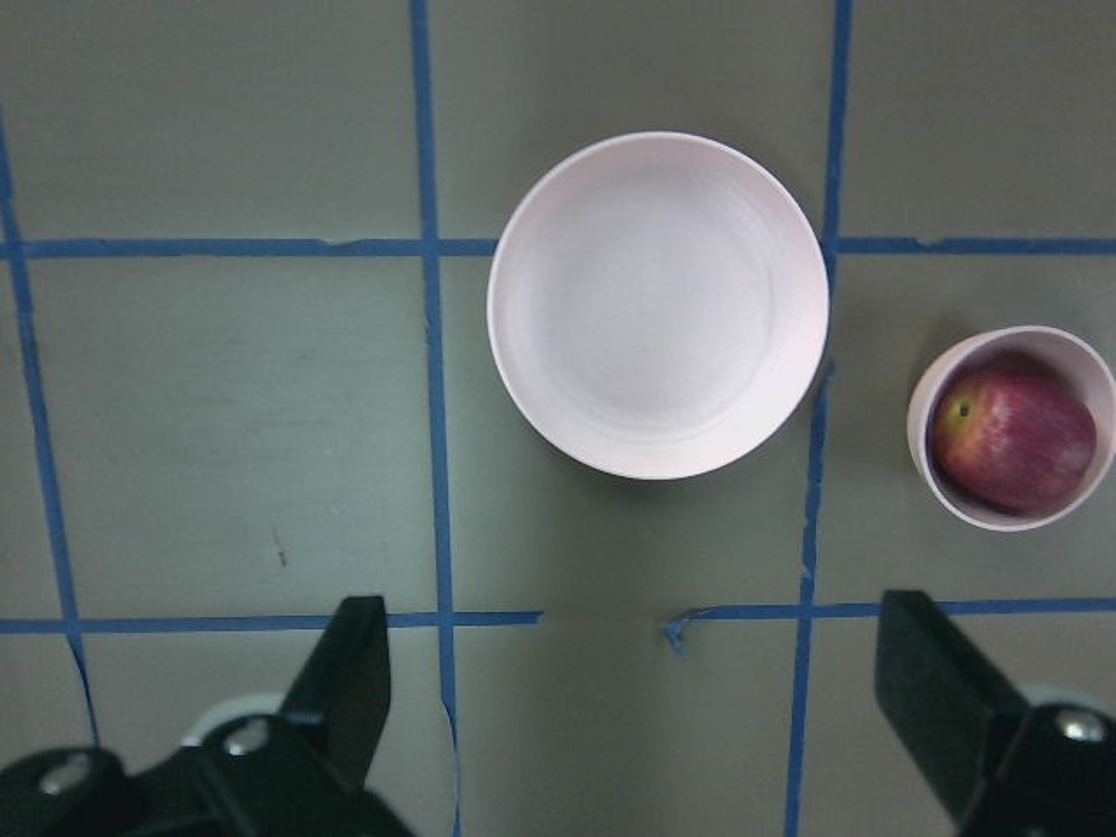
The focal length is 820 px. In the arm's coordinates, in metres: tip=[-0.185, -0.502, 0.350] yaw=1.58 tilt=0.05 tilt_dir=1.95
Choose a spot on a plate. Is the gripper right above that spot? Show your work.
Plate: at (658, 300)
Where the gripper would land: (575, 374)
Error right in the image ≈ 0.051 m
Error up in the image ≈ 0.044 m
Image right, in the arm's axes = (cos(yaw), sin(yaw)) = (cos(1.58), sin(1.58)) = (-0.009, 1.000)
Image up, in the arm's axes = (-sin(yaw), cos(yaw)) = (-1.000, -0.009)
Move = error right * image right + error up * image up = 0.051 * (-0.009, 1.000) + 0.044 * (-1.000, -0.009) = (-0.044, 0.051) m
Target = tip + move = (-0.185, -0.502) + (-0.044, 0.051) = (-0.229, -0.451) m
Distance to move = sqrt((-0.044)^2 + 0.051^2) = 0.067 m
Lined up (within 0.02 m)? 0.067 >= 0.02, so no
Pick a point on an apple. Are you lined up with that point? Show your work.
Apple: at (1017, 435)
Where the gripper would land: (575, 374)
Error right in the image ≈ 0.246 m
Error up in the image ≈ -0.031 m
Image right, in the arm's axes = (cos(yaw), sin(yaw)) = (cos(1.58), sin(1.58)) = (-0.009, 1.000)
Image up, in the arm's axes = (-sin(yaw), cos(yaw)) = (-1.000, -0.009)
Move = error right * image right + error up * image up = 0.246 * (-0.009, 1.000) + (-0.031) * (-1.000, -0.009) = (0.029, 0.246) m
Target = tip + move = (-0.185, -0.502) + (0.029, 0.246) = (-0.156, -0.256) m
Distance to move = sqrt(0.029^2 + 0.246^2) = 0.248 m
Lined up (within 0.02 m)? 0.248 >= 0.02, so no
